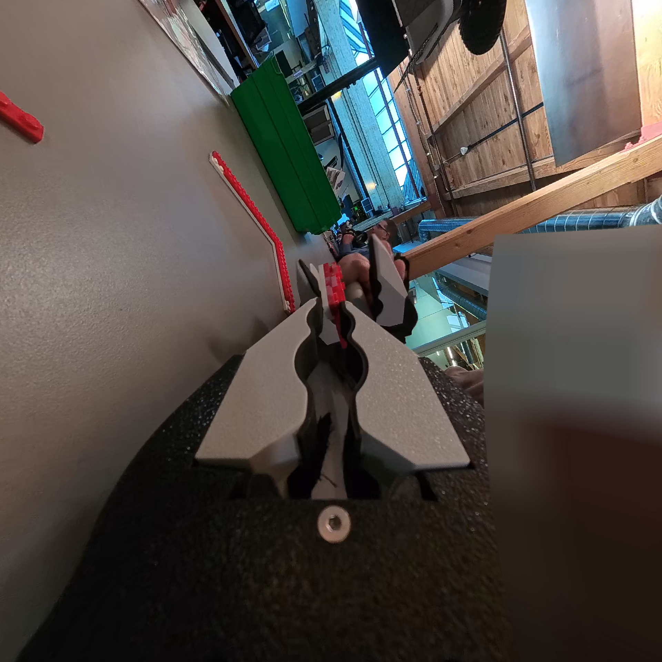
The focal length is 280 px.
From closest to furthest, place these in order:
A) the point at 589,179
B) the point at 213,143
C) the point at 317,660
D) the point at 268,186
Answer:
the point at 317,660, the point at 213,143, the point at 268,186, the point at 589,179

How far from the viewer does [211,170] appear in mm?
263

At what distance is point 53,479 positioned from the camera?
6.9 cm

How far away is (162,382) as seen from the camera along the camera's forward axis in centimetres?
11.2

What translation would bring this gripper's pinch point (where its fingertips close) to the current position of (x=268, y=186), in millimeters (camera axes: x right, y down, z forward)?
(-113, -247, 351)

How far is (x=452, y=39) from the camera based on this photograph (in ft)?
13.367

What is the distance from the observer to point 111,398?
0.090 m

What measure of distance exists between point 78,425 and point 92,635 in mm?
58

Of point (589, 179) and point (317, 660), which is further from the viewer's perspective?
point (589, 179)

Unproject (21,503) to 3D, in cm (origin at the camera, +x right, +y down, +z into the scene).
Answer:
(-6.9, 3.9, 6.2)

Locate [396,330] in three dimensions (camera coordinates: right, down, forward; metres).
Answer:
(0.061, -0.001, 0.258)

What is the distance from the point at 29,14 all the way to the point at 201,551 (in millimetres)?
226

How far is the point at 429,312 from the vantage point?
4.459 metres

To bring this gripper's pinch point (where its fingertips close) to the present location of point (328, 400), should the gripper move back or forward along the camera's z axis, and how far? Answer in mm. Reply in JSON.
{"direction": "forward", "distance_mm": 152}

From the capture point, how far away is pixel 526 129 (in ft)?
11.502

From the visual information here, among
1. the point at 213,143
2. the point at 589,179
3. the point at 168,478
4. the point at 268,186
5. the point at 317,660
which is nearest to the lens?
the point at 317,660

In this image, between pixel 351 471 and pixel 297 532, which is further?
pixel 351 471

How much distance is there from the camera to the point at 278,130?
514 mm

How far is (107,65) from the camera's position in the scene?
0.550ft

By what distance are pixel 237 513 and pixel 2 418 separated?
0.063m

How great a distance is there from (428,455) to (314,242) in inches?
31.10

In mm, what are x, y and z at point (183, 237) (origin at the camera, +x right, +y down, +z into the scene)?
(-90, -57, 170)

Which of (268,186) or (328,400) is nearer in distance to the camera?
(328,400)

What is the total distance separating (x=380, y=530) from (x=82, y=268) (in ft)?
0.407

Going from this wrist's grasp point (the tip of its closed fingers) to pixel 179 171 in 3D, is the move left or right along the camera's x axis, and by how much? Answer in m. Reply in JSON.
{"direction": "left", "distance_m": 0.109}

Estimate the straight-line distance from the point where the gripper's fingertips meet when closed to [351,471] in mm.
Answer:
175

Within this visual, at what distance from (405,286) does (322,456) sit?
0.539 feet
